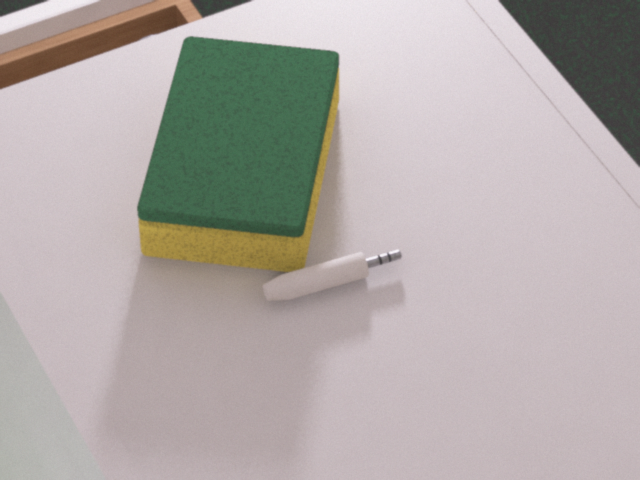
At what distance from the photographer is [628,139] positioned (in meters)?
2.698

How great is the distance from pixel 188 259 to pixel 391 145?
0.311 feet

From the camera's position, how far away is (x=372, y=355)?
0.798 m

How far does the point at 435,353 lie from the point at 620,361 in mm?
64

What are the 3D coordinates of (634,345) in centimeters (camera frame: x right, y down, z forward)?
(10.9, 3.7, 80.1)

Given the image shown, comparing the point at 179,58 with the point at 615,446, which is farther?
the point at 179,58

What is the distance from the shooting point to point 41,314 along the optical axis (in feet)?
2.658

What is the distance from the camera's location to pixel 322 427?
2.550ft

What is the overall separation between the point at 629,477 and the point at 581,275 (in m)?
0.089

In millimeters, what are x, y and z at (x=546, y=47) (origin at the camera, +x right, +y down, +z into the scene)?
(276, -234, 2803)

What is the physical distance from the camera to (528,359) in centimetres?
79.7

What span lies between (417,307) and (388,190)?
0.188ft

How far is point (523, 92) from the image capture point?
0.884m

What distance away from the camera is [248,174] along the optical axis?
82.0 centimetres

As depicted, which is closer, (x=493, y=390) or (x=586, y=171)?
(x=493, y=390)

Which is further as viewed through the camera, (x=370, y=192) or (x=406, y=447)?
(x=370, y=192)

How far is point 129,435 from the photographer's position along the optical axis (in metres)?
0.775
